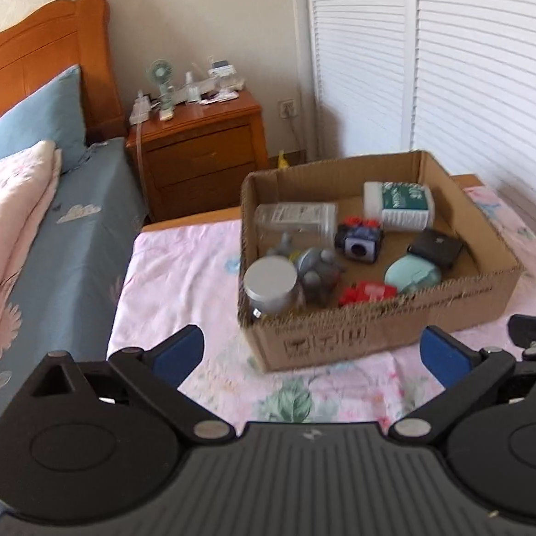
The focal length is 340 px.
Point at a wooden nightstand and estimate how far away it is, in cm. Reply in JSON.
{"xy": [200, 156], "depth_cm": 111.2}
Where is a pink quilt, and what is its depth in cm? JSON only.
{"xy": [182, 272], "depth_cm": 41.0}
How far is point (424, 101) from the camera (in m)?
0.73
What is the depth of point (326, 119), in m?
1.46
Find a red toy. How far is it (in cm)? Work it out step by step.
Position in the image: (365, 290)
Endpoints: (342, 295), (395, 287)
Size in pixels = √((395 - 342)² + (295 - 287)²) = 54 px
True size ≈ 5.0 cm
Distance from the camera = focal length × true size / size in pixels = 340 × 5.0 / 54 = 31.5 cm
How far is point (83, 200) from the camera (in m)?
0.76
